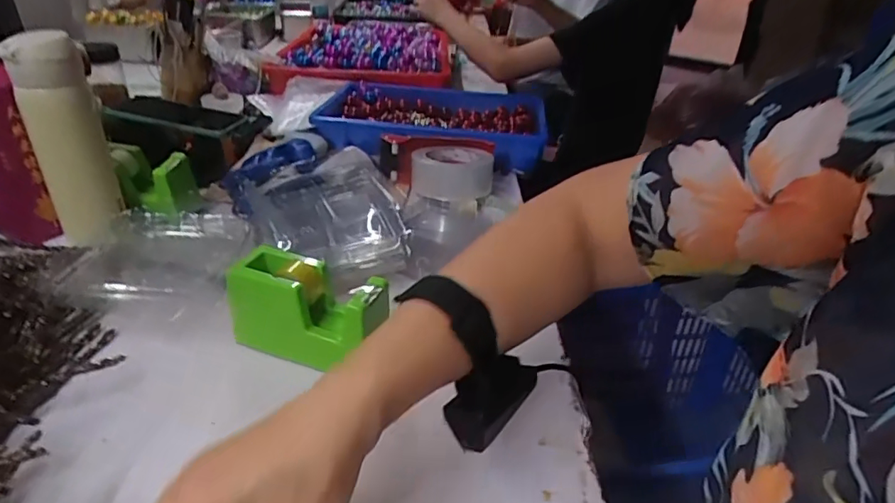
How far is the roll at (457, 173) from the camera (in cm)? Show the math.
Opposite edges: (411, 172), (493, 172)
True size ~ 11.4 cm
Size in pixels = 493 - 411 = 82 px
Focal length ~ 540 px
Depth = focal length * true size / size in pixels = 540 * 11.4 / 82 = 75.1 cm
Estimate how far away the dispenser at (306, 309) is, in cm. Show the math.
Opposite edges: (227, 272), (387, 317)
True size ~ 14.2 cm
Size in pixels = sqrt((387 - 227)**2 + (317 - 272)**2) = 166 px
Depth = focal length * true size / size in pixels = 540 * 14.2 / 166 = 46.2 cm
